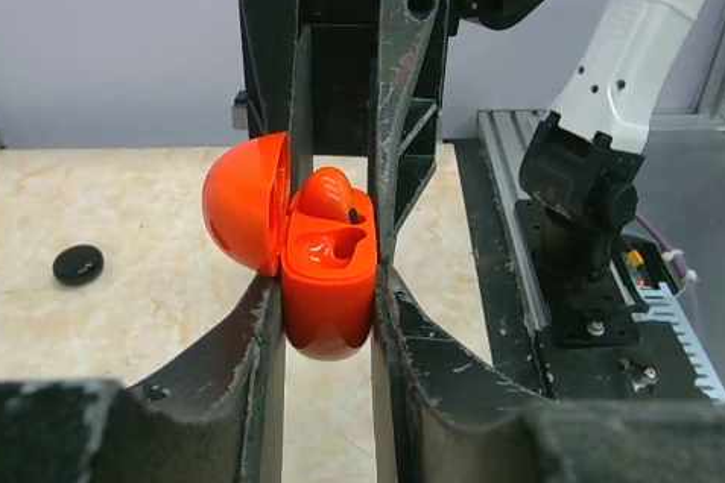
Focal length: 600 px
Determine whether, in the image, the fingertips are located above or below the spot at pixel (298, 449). Above.
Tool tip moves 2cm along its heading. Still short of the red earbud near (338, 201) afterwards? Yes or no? No.
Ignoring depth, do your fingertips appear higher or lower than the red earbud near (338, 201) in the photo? Lower.
